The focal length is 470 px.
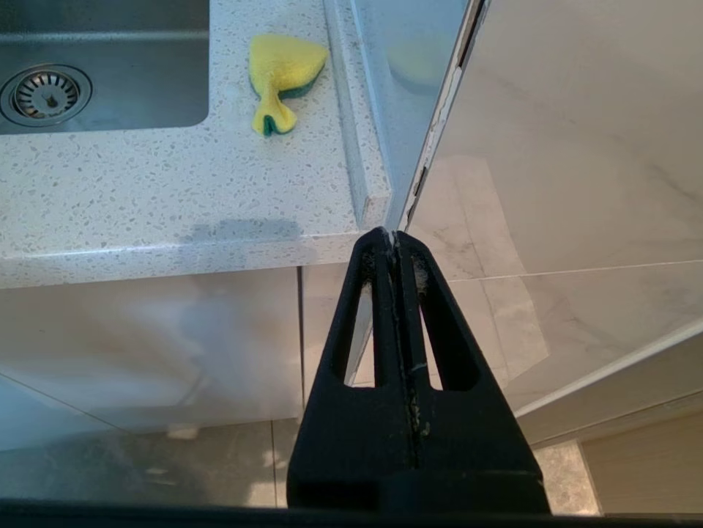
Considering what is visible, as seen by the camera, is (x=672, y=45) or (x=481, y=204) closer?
(x=672, y=45)

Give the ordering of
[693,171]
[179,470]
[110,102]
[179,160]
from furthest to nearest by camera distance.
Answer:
[179,470]
[110,102]
[179,160]
[693,171]

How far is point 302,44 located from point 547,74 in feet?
0.757

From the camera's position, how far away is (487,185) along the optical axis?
0.248 meters

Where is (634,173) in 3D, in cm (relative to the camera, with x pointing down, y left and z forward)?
(-4.7, -14.8, 24.9)

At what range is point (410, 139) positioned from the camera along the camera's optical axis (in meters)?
0.239

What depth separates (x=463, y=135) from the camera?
214mm

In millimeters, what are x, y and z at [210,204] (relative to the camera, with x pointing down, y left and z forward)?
(-38, 92, 308)

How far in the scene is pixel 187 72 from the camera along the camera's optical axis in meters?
0.643

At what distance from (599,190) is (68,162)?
1.085 ft

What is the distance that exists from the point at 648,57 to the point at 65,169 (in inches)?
13.01

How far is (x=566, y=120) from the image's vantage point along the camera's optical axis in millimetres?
210

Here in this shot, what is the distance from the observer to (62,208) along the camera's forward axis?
0.976ft

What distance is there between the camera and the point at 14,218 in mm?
291

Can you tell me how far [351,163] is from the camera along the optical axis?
1.065ft

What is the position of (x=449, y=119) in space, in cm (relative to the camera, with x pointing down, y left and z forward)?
(-6.2, -4.2, 20.5)

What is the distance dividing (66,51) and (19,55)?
60 millimetres

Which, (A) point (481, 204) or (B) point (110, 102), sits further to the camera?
(B) point (110, 102)

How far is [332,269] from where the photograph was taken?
0.345m

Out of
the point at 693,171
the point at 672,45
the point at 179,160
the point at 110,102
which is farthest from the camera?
the point at 110,102

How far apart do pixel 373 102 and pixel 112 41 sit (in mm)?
544

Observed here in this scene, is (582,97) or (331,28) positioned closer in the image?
(582,97)

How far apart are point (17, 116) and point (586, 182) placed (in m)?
0.656
